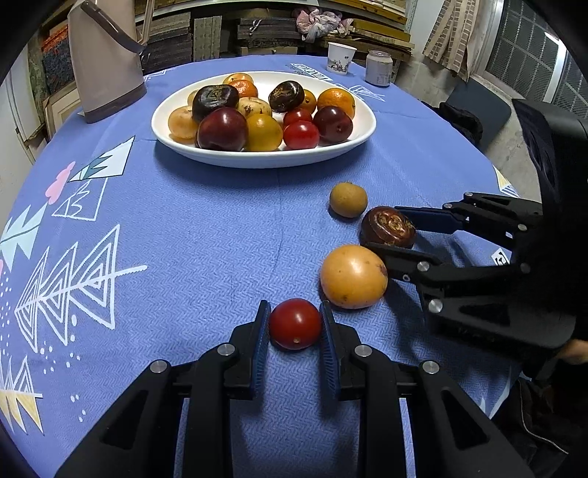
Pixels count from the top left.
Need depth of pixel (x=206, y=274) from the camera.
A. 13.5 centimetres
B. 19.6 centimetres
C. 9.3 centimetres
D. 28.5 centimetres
A.
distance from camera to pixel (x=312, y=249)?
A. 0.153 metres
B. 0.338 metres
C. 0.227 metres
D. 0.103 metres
A.
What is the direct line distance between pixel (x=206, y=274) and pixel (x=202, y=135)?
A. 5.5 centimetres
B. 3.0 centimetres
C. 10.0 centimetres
C.
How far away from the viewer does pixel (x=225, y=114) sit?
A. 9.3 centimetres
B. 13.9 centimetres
B.
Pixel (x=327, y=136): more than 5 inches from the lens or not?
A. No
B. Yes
B.
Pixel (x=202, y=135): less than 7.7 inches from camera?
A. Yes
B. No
A.
